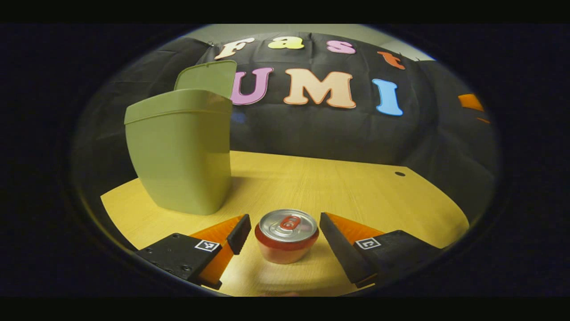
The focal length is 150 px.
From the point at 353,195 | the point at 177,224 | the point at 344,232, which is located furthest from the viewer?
the point at 353,195

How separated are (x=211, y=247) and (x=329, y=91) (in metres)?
0.74

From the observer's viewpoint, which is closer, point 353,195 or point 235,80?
point 353,195

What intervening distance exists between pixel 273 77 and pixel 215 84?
0.41 meters

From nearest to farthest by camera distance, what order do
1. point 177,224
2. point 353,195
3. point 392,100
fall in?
point 177,224
point 353,195
point 392,100

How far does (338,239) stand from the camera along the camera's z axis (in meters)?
0.09

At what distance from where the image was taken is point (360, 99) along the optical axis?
0.57m

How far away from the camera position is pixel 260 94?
25.78 inches

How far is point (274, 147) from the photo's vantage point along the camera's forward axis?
78.9 cm

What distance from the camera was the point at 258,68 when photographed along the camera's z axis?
0.58 meters

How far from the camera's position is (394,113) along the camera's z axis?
0.52 m

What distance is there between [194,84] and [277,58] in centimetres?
50.7

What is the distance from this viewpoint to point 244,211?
0.27 m

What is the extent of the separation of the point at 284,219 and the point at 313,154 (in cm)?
66.3

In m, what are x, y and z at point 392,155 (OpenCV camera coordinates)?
(0.585, -0.041, 0.597)

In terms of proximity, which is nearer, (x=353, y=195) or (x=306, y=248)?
(x=306, y=248)

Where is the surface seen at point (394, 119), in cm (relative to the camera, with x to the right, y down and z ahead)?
(55.4, -24.6, 52.0)

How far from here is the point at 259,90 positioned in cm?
64.4

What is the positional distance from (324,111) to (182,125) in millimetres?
639

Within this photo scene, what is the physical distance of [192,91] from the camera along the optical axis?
5.68 inches

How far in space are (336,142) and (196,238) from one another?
750 mm

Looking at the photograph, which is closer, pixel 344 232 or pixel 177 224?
pixel 344 232

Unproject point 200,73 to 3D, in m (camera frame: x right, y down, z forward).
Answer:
(-0.246, -0.291, 0.270)
